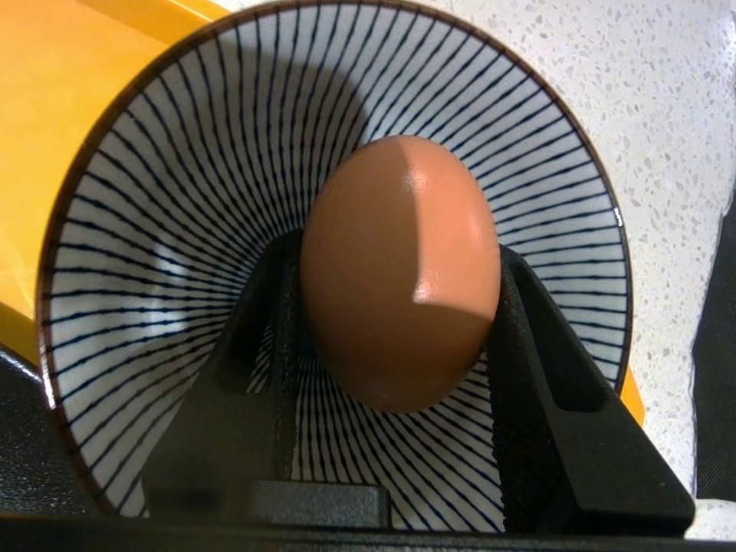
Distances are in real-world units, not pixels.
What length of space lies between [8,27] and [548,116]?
0.13 meters

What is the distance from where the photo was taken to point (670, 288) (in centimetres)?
22.3

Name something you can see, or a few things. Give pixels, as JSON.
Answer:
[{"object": "brown egg", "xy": [402, 268]}, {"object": "blue-and-white striped bowl", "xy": [175, 192]}]

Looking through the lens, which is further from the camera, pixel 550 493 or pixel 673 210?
pixel 673 210

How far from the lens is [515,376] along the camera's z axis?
0.09 meters

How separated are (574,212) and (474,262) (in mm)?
41

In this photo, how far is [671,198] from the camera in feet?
0.74

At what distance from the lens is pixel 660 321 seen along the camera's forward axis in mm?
219

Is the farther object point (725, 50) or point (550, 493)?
point (725, 50)

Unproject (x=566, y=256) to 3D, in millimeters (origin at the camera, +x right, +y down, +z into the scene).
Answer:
(49, -5, 125)

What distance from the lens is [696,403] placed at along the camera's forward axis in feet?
0.74

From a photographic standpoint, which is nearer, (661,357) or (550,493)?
(550,493)

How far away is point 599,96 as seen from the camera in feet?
0.68

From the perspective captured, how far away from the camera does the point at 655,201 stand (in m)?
0.22

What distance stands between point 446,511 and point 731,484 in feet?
0.63

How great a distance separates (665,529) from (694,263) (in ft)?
0.67

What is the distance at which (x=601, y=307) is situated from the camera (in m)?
0.12

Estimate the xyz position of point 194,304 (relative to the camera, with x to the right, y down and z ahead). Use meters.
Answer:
(-0.044, 0.007, 0.123)
